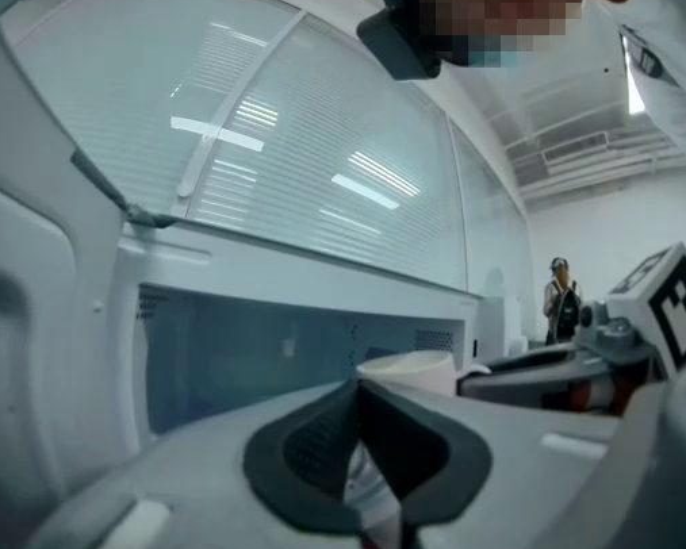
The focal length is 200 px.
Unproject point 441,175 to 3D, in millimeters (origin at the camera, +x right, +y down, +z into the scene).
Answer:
(575, -586, 1065)

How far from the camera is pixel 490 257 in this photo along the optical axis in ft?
4.354

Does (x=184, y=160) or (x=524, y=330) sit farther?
(x=524, y=330)

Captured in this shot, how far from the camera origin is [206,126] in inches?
16.76

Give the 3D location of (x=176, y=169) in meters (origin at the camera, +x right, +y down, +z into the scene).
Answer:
(-0.396, -0.254, 0.379)

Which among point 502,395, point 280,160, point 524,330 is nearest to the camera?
point 502,395

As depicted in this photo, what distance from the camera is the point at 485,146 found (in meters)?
1.797

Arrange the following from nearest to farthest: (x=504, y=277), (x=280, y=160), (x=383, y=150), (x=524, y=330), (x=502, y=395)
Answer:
(x=502, y=395) < (x=280, y=160) < (x=383, y=150) < (x=504, y=277) < (x=524, y=330)

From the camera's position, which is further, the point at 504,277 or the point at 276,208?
the point at 504,277

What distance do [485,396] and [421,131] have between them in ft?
4.488

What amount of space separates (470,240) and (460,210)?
194mm

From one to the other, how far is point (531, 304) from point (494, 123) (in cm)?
269.6

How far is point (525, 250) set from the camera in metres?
2.211

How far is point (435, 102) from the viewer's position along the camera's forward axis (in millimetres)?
1246

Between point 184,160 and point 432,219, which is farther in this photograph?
point 432,219

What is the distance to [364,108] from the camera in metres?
0.796

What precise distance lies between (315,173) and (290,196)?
131 millimetres

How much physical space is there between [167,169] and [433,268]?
100.0 cm

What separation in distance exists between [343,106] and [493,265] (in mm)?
1440

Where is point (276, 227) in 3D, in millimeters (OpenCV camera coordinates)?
(-175, -125, 522)

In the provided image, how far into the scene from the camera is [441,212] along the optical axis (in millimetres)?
996

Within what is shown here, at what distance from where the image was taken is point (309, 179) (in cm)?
59.5

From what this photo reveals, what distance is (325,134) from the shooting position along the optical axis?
2.139ft
